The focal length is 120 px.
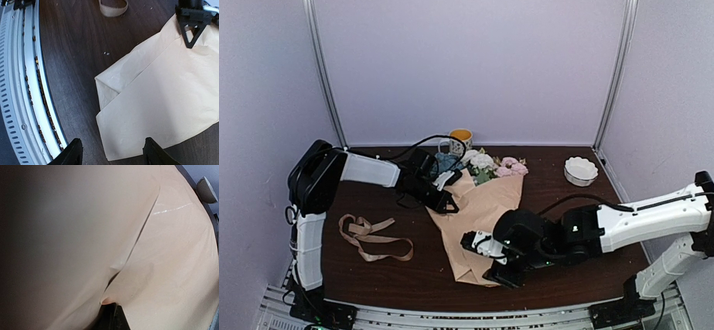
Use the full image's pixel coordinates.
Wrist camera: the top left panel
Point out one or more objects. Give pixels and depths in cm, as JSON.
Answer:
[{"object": "paper", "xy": [164, 96], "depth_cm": 20.4}]

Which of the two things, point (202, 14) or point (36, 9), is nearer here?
point (202, 14)

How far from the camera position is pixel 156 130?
192mm

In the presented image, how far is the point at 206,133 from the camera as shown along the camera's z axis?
21.8cm

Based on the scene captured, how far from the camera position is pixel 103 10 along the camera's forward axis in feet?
0.75

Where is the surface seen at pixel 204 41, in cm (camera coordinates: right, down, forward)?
(23.7, -10.1, 21.5)

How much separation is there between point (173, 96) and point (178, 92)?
0.02 meters

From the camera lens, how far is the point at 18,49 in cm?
19.1

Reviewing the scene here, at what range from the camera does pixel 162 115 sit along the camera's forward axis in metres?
0.20

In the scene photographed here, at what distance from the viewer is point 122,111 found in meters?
0.20

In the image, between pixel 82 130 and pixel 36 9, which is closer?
pixel 82 130

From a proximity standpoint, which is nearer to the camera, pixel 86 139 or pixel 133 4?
pixel 86 139

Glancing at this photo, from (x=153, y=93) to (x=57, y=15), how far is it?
0.879ft

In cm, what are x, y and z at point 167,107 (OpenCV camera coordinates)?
(10.8, 4.9, 20.0)

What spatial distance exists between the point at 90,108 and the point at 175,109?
0.16m

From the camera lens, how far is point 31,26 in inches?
8.07

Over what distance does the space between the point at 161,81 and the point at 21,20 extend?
0.36 metres

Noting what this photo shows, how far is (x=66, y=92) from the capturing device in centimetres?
19.4
